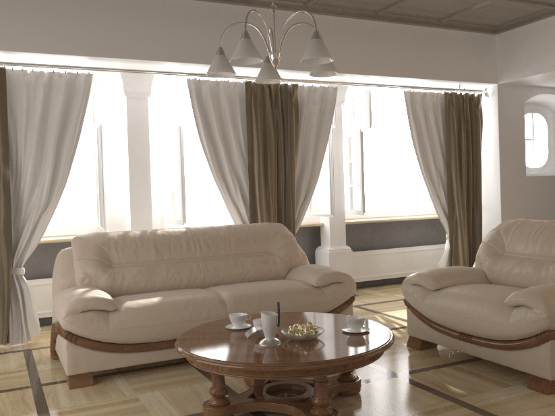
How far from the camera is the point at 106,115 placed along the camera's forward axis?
576 cm

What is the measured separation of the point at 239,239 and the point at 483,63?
146 inches

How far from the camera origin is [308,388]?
3.27 metres

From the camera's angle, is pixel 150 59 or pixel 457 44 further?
pixel 457 44

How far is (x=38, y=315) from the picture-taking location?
5.42 metres

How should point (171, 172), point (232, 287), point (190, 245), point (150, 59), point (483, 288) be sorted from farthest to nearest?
point (171, 172)
point (150, 59)
point (190, 245)
point (232, 287)
point (483, 288)

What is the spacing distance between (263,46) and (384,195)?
2.71m

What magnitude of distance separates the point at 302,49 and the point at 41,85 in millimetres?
2359

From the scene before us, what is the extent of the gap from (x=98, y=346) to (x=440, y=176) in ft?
14.2

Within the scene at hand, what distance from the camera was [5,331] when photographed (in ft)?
15.2

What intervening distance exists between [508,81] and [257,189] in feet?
10.5

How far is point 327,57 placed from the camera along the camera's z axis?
2919 millimetres

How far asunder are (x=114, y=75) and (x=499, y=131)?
4231 millimetres

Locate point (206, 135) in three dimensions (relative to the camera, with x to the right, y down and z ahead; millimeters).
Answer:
(-648, -661, 5421)

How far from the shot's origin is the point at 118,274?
4.28 meters

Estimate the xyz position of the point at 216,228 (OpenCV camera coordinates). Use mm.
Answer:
(-498, 164, 4859)

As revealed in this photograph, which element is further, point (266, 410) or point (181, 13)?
point (181, 13)

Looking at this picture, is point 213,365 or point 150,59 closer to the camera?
point 213,365

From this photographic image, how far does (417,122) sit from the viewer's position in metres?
6.53

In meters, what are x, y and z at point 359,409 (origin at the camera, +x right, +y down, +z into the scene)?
(0.43, 1.06, 3.16)

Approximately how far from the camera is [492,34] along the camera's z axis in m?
6.69

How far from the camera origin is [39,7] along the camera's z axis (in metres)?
4.65

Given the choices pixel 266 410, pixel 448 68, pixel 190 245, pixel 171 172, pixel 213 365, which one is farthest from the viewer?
pixel 448 68
